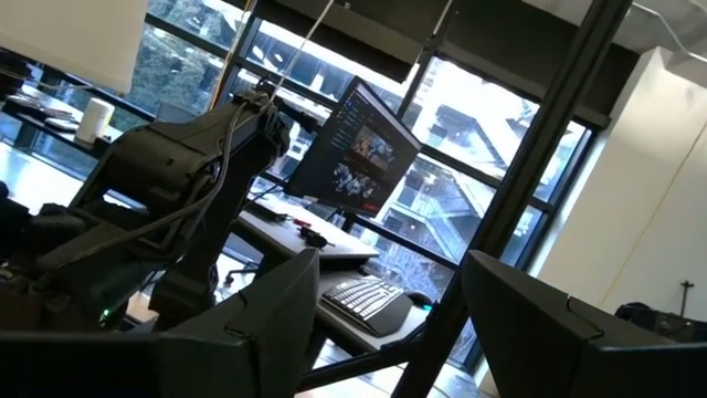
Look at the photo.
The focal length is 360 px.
depth from camera for the spot at (429, 123)
[m] Leave out the unit.
3.30
does the spot at (171, 31) sit further than 2 meters away from the lens
Yep.
How much larger is the depth of the spot at (663, 71) than that of the spot at (0, 300)? [m] Leave out the unit.
2.70
Is the distance from the camera to the spot at (372, 356) greater than the distance to the spot at (637, 242)?
Nope.
Estimate the camera's range to the spot at (576, 279). [m] Leave out the unit.
2.98
Distance between the spot at (429, 123) and the spot at (0, 300) please
[m] Leave out the unit.
3.30
